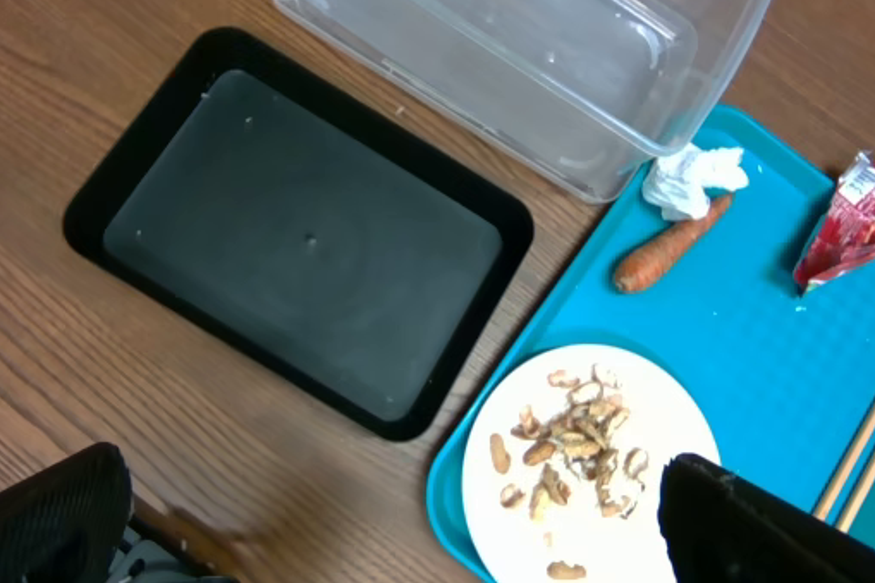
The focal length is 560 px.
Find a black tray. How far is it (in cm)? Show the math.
Position in the image: (267, 207)
Edge pixels: (132, 125), (478, 333)
Apparent span = √((478 - 132)² + (333 - 125)²) = 404 px
True span ≈ 27.6 cm
Distance from the camera = focal length × true span / apparent span = 560 × 27.6 / 404 = 38.3 cm
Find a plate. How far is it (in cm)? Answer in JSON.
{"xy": [611, 544], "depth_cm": 38.3}
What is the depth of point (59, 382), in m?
0.363
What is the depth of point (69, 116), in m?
0.393
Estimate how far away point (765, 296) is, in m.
0.438
